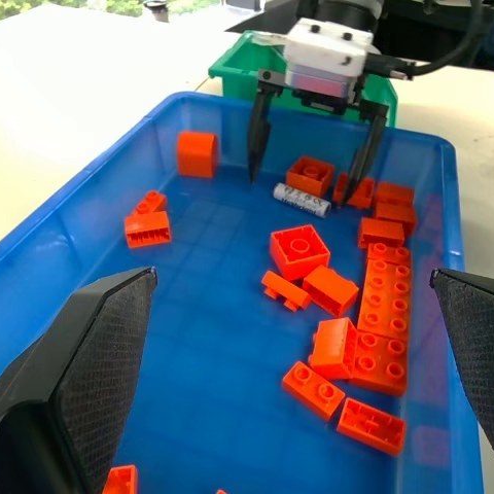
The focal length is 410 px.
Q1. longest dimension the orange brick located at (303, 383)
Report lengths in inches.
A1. About 1.2 in, I think.

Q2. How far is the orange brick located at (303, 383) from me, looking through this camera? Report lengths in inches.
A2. The orange brick located at (303, 383) sits about 8.2 in away.

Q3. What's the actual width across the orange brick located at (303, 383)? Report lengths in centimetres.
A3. roughly 1.6 cm

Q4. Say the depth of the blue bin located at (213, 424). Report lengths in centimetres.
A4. Around 20.7 cm.

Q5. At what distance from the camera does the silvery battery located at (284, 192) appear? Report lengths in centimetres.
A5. It's 33.1 cm away.

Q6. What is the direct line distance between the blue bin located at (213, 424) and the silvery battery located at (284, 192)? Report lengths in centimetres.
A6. It's about 18.9 cm.

